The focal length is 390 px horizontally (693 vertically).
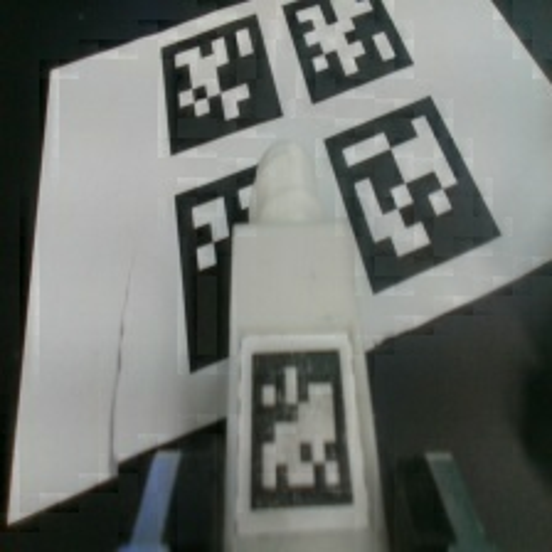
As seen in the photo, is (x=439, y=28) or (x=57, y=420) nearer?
(x=57, y=420)

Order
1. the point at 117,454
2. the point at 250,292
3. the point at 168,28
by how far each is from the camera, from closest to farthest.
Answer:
the point at 250,292 < the point at 117,454 < the point at 168,28

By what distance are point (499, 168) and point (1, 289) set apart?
0.18 m

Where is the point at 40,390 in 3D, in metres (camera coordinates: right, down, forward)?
(-0.075, 0.021, 0.122)

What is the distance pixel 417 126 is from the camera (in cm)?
15.9

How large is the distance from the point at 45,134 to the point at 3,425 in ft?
0.27

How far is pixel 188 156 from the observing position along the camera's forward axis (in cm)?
16.0

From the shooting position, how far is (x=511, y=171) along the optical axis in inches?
5.76

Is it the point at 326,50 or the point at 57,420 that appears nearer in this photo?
the point at 57,420

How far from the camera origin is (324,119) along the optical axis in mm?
164

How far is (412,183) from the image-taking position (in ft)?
0.48

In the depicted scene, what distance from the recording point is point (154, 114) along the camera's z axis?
0.563 feet

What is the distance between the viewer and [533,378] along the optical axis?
0.11 meters

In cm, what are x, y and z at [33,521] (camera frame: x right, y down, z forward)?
(-6.7, 3.8, 10.6)

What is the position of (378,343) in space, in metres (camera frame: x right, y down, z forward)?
(0.031, 0.013, 0.121)

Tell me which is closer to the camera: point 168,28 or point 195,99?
point 195,99

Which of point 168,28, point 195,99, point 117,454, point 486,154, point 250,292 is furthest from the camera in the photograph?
point 168,28

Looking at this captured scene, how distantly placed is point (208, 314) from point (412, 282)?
0.07 m

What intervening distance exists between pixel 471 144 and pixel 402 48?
44 mm

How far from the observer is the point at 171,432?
0.374 feet

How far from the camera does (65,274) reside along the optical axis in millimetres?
140

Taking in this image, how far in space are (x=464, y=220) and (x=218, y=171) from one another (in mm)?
92

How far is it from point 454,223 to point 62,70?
0.18 meters
